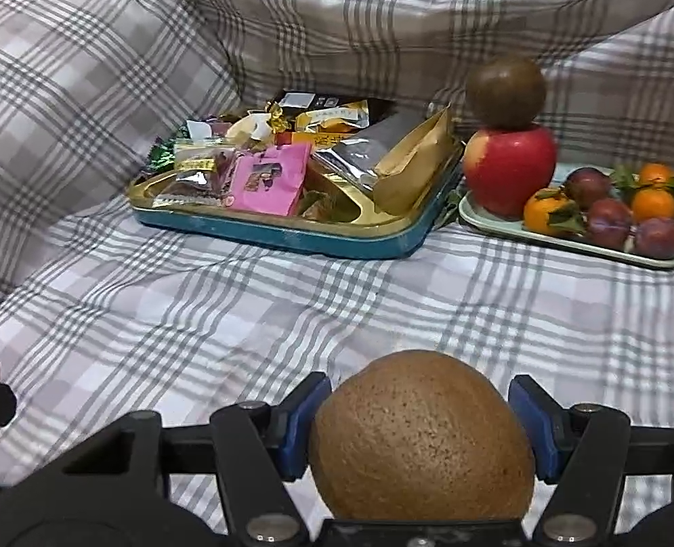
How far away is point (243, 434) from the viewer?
89mm

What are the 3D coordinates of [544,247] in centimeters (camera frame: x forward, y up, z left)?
(35.7, 1.9, -15.5)

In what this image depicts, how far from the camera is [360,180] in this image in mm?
397

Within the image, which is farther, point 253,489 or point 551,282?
point 551,282

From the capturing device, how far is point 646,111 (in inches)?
14.55

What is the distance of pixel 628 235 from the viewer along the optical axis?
1.069 ft

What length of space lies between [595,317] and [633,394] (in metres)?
0.066

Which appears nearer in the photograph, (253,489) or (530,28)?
(253,489)

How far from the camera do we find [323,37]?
18.74 inches

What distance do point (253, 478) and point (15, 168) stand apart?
46.9 cm

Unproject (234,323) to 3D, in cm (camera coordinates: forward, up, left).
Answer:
(34.1, -3.4, 7.0)

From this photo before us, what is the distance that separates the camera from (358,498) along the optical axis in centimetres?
9.4

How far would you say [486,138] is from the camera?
0.370 metres

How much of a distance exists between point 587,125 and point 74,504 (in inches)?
18.50

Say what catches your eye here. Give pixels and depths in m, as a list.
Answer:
- red apple (511,172): 0.363 m
- pale fruit tray (555,237): 0.348 m
- rough brown round fruit (421,439): 0.094 m

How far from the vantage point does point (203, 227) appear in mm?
433

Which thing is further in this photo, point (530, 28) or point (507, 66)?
point (530, 28)

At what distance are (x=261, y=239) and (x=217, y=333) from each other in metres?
0.102
